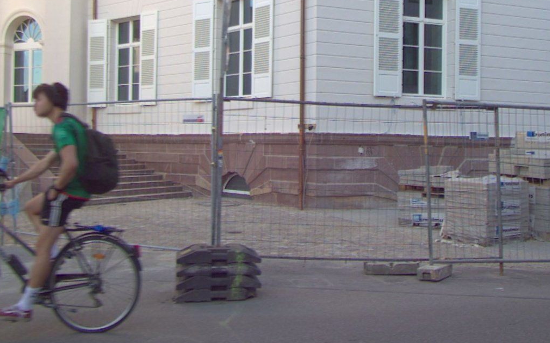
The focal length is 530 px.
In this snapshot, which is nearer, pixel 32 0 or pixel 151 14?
pixel 151 14

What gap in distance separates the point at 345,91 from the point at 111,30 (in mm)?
8836

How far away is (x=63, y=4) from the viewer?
1649 cm

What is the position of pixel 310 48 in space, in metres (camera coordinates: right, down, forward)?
(0.80, -2.69, 11.93)

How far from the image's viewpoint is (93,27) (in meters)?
16.9

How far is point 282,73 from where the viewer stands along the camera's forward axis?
41.3 feet

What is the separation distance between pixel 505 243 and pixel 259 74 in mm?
7065

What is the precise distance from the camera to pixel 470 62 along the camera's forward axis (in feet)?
43.0

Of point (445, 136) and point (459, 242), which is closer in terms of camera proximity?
point (459, 242)

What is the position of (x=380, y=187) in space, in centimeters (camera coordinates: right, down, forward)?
(249, 36, 1255)

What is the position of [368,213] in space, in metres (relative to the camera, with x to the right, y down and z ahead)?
(1.95, 0.83, 11.02)

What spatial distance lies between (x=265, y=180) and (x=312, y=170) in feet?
4.98

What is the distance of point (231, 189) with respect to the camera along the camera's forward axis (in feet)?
47.1

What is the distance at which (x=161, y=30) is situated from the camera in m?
15.4

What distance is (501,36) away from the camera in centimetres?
1342

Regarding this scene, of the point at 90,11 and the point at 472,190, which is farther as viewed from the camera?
the point at 90,11

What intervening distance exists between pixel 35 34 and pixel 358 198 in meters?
11.9

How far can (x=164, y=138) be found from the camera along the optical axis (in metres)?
15.7

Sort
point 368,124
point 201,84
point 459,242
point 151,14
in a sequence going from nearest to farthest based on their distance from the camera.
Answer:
1. point 459,242
2. point 368,124
3. point 201,84
4. point 151,14

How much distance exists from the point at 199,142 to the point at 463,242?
841 cm

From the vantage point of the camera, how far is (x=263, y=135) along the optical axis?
13046 millimetres

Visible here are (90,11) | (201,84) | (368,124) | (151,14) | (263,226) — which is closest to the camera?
(263,226)

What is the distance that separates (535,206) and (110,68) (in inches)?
518
